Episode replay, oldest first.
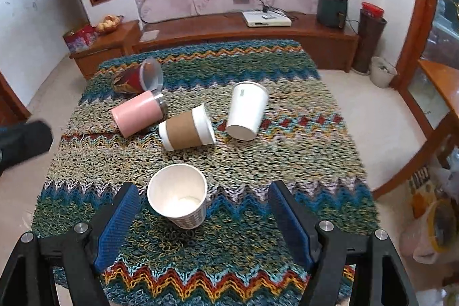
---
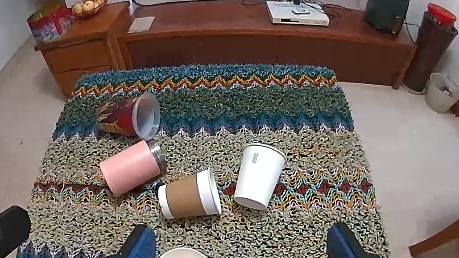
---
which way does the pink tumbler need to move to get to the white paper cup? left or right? right
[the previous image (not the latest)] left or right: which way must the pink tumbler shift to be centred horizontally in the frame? right
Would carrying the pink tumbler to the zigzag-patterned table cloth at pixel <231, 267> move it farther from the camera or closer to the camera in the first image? closer
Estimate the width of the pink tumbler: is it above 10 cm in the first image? no
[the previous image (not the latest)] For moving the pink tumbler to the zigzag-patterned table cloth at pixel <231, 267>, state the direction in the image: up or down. down
